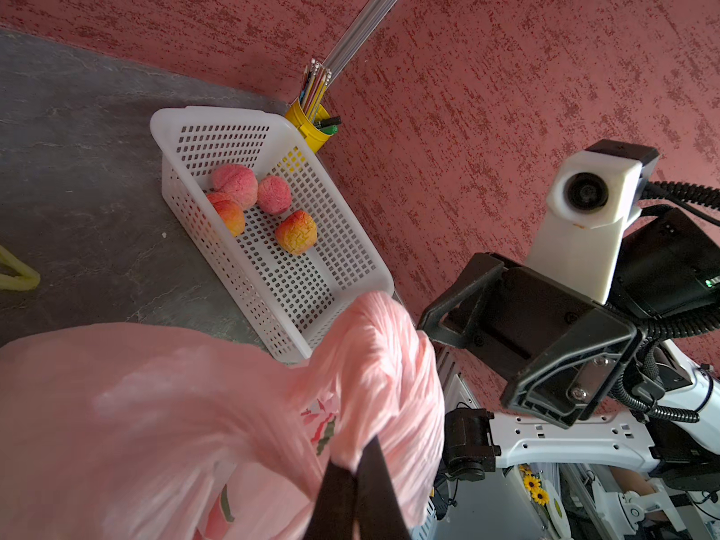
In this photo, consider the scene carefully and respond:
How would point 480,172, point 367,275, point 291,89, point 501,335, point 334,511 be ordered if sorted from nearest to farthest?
point 334,511, point 501,335, point 367,275, point 480,172, point 291,89

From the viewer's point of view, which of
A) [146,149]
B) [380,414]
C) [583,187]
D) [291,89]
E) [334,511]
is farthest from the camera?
[291,89]

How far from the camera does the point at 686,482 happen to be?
364 mm

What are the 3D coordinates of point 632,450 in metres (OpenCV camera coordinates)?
(0.347, 0.215, 0.393)

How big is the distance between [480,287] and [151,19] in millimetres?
588

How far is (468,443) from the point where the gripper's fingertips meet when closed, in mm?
437

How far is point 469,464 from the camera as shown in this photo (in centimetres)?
44.2

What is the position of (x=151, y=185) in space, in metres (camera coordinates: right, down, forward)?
(-0.279, -0.106, 0.402)

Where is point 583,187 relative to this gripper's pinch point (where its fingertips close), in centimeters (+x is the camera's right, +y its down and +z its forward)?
(12.5, -9.2, 7.3)

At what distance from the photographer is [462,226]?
2.375 feet

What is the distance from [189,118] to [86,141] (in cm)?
12.9

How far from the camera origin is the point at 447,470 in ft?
1.486

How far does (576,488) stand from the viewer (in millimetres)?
1064

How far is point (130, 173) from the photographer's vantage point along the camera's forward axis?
0.387 m

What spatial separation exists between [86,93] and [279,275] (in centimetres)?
33.7

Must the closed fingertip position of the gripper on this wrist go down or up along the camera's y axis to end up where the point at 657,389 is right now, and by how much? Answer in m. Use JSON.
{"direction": "down", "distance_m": 0.041}

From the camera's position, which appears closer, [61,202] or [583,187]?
[583,187]

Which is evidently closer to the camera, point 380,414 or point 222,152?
point 380,414

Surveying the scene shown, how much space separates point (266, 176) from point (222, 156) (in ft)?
0.345

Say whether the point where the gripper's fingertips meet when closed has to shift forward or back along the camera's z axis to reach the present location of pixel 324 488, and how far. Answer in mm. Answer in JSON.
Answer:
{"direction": "back", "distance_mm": 26}

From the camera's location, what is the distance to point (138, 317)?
1.069 ft

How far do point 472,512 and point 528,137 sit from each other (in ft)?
2.309

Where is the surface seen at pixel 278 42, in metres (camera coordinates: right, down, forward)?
(-0.167, -0.435, 0.616)

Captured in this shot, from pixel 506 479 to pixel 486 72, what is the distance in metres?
0.873

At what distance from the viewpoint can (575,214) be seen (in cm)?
17.5

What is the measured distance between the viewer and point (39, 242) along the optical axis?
0.290 m

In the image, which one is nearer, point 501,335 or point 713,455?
point 501,335
